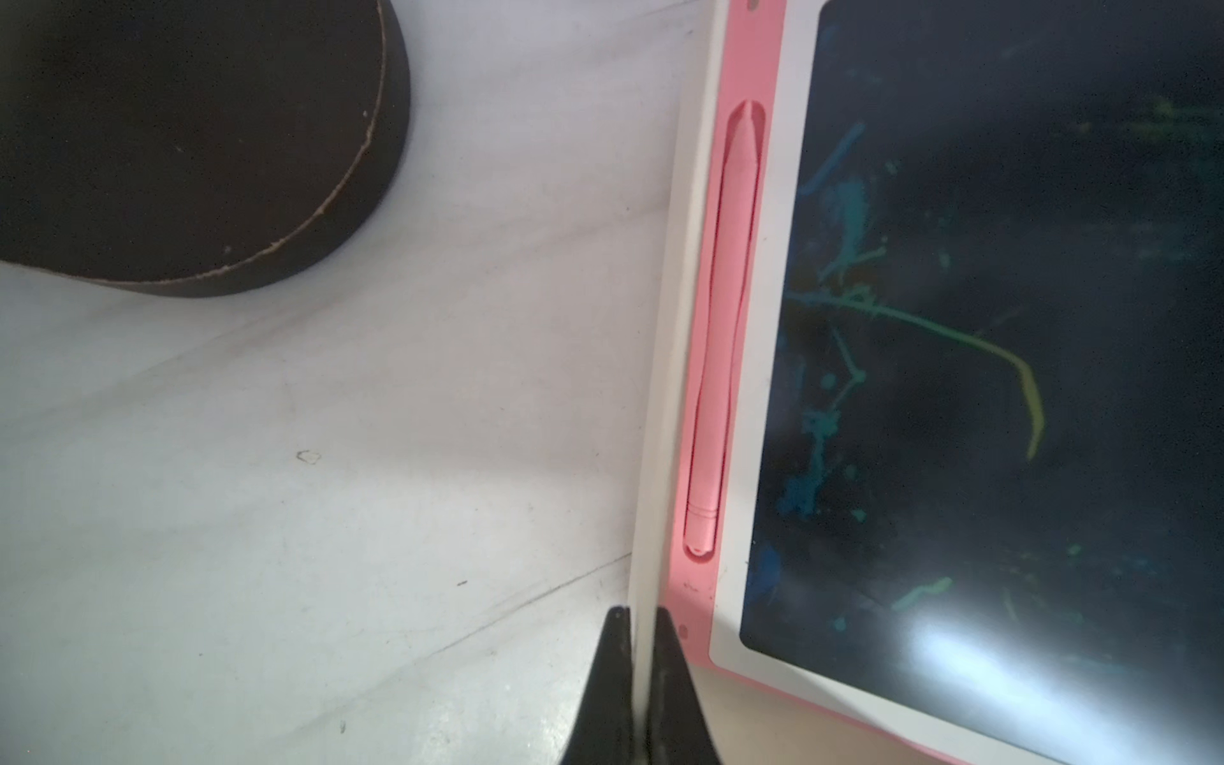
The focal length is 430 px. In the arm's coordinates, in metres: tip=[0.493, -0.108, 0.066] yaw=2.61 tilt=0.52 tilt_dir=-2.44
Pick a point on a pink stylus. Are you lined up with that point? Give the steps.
Pink stylus: at (737, 197)
Spot straight below the gripper: (604, 549)
Offset right in the image: about 0.034 m
Offset up in the image: about 0.099 m
Image right, in the arm's axes = (cos(yaw), sin(yaw)) = (cos(2.61), sin(2.61)) = (-0.862, 0.507)
Image up, in the arm's axes = (-sin(yaw), cos(yaw)) = (-0.507, -0.862)
Move = offset right * image right + offset up * image up = 0.034 * (-0.862, 0.507) + 0.099 * (-0.507, -0.862) = (-0.080, -0.068) m
New position = tip + move = (0.493, -0.108) + (-0.080, -0.068) = (0.413, -0.176) m
Distance to move = sqrt((-0.080)^2 + (-0.068)^2) = 0.105 m
Lined up (within 0.02 m)? 0.105 >= 0.02, so no
